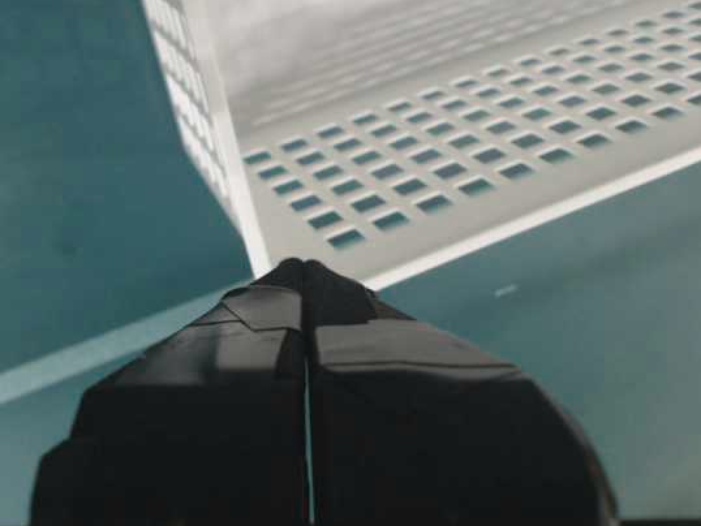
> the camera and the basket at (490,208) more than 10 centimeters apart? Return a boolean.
true
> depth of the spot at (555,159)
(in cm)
about 26.7 centimeters
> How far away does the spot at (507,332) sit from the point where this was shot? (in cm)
about 41.3 centimeters
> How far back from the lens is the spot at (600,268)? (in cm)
about 42.5 centimeters
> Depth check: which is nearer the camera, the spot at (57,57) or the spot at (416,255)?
the spot at (416,255)
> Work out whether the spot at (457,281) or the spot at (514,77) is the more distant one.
the spot at (457,281)
